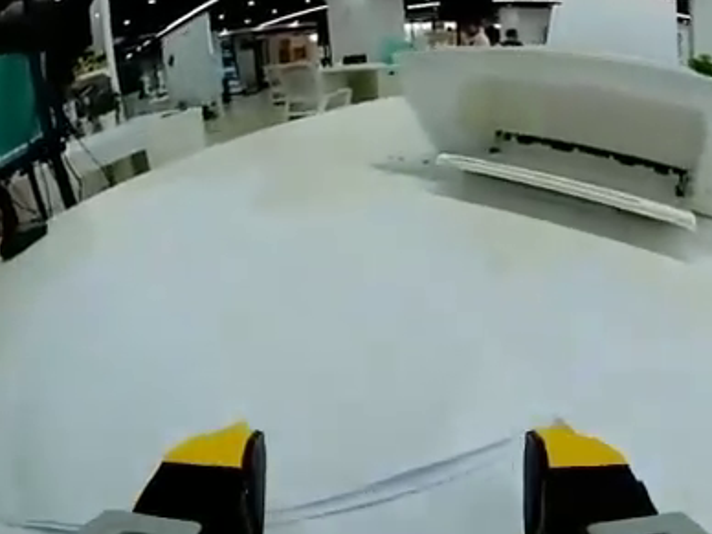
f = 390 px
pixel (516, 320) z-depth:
20.5 cm
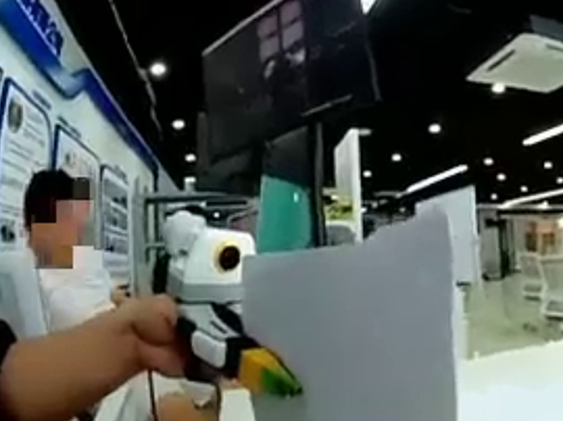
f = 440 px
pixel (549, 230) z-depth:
454.6 cm
